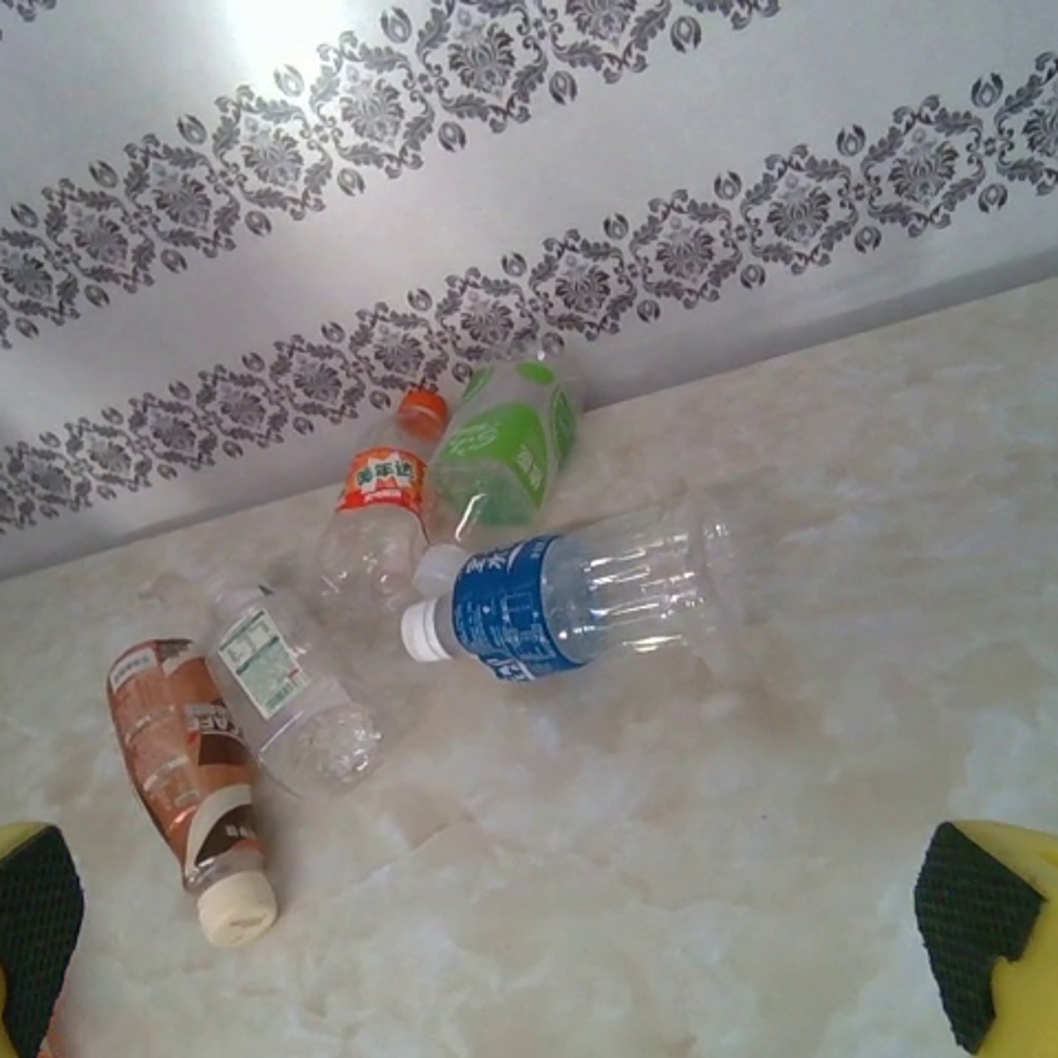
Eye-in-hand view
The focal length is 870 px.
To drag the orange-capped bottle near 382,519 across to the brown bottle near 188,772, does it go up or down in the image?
down

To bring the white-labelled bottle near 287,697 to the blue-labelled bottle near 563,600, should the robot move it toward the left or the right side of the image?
right

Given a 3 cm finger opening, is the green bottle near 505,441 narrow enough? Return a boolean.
false

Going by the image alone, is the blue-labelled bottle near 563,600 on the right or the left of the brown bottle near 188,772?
right

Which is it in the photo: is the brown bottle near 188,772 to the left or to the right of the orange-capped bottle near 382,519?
left

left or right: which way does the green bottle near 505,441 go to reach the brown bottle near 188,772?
left

